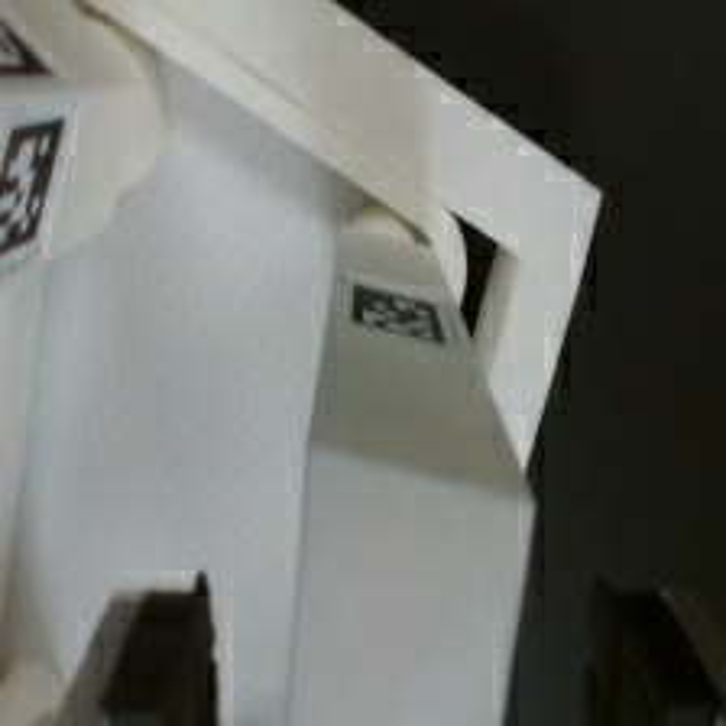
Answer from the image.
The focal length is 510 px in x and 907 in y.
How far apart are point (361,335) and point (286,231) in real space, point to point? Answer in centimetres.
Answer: About 10 centimetres.
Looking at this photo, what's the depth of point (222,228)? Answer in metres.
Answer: About 0.20 metres.
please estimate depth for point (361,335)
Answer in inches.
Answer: About 4 inches.
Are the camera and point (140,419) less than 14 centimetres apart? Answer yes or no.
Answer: No.
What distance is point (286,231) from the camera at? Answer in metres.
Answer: About 0.20 metres.
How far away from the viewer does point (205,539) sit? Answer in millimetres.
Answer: About 221 millimetres.
